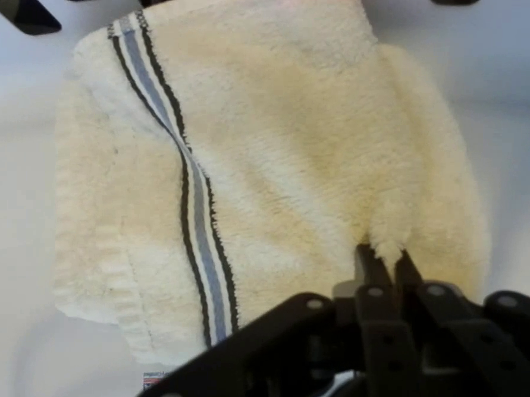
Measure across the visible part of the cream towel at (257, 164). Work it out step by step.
Physical size: about 18.3 cm
Edge pixels: (56, 210), (455, 120)
Apparent size = sqrt((455 - 56)^2 + (210 - 120)^2) = 409 px
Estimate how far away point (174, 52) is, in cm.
17.1
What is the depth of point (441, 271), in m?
0.169
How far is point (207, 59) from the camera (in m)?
0.171
